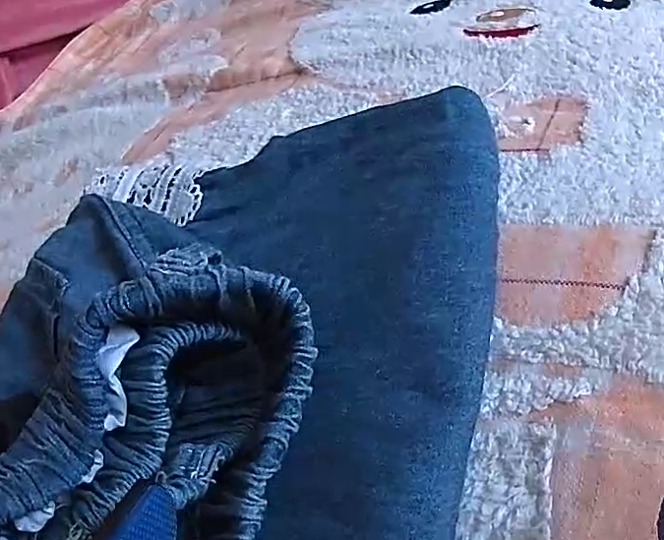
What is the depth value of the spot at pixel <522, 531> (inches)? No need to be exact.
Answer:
5 in.
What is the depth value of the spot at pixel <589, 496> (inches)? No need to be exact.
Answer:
5 in.
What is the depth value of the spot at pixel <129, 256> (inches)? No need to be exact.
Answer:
7 in.
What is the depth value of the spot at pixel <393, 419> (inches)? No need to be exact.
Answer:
6 in.
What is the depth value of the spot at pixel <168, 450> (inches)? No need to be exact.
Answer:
6 in.
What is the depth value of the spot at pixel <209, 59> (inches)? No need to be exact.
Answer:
16 in.
